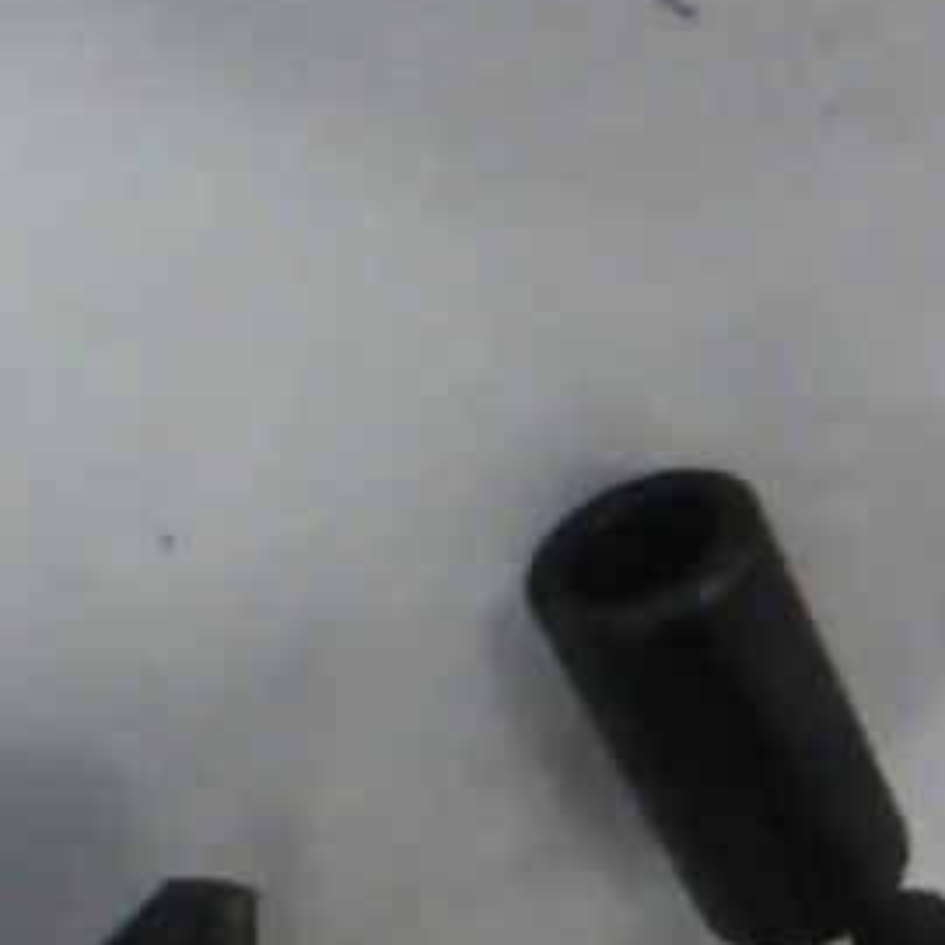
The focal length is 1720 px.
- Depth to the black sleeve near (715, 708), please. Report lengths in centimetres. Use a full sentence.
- The depth of the black sleeve near (715, 708) is 11.8 cm.
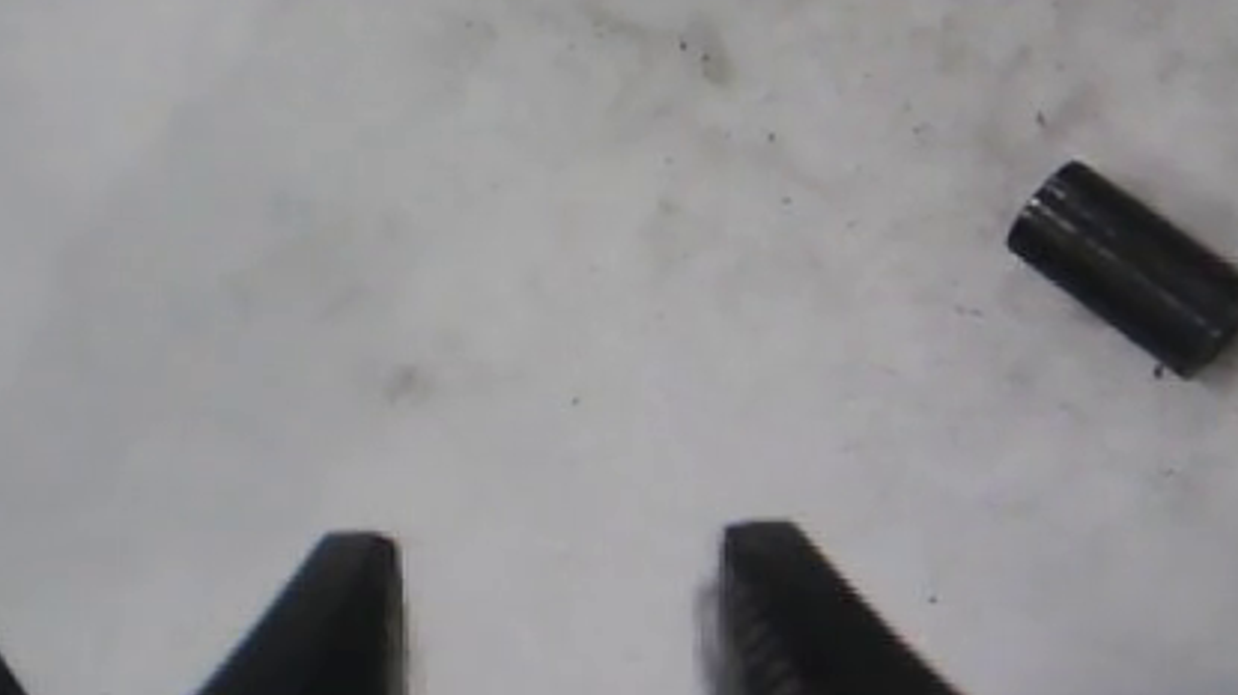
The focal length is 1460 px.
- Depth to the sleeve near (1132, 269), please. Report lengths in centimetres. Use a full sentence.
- The depth of the sleeve near (1132, 269) is 22.2 cm.
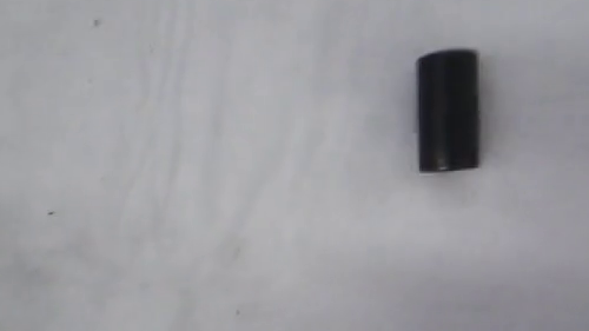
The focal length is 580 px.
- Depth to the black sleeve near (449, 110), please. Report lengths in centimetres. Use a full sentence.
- The depth of the black sleeve near (449, 110) is 17.1 cm.
